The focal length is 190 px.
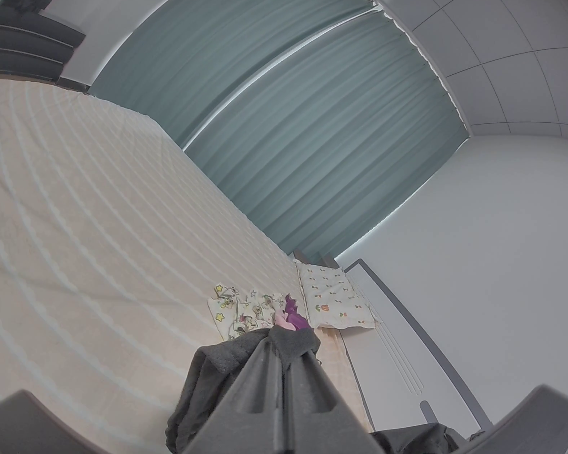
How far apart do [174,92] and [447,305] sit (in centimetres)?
255.4

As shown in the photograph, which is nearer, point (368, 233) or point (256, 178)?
point (256, 178)

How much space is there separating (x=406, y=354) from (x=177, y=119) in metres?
2.355

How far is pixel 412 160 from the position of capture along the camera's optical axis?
164.2 cm

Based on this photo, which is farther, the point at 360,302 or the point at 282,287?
the point at 360,302

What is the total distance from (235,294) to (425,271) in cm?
114.0

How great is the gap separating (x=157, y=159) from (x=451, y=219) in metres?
1.915

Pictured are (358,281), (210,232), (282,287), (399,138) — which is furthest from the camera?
(399,138)

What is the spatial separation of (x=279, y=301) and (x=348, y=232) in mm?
1407

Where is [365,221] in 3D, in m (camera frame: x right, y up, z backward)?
(0.821, 0.069, -1.816)

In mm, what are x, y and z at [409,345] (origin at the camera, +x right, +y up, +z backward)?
(632, -575, -715)

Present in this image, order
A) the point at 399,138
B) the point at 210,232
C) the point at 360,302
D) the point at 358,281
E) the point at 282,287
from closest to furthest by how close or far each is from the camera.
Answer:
the point at 210,232 < the point at 282,287 < the point at 360,302 < the point at 358,281 < the point at 399,138

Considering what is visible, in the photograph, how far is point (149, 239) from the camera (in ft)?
1.481

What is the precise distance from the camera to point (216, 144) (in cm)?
154.6

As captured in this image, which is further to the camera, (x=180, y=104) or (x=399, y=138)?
(x=399, y=138)

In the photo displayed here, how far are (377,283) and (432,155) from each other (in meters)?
1.558

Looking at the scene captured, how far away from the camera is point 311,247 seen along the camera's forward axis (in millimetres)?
1880

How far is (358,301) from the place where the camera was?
1.079m

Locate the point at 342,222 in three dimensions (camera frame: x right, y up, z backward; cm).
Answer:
(57.4, 4.9, -181.5)

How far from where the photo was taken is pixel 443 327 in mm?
659

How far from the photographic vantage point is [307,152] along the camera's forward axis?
160.6 cm

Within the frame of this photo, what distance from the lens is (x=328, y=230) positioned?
1833 millimetres

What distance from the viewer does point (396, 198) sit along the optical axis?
1754mm
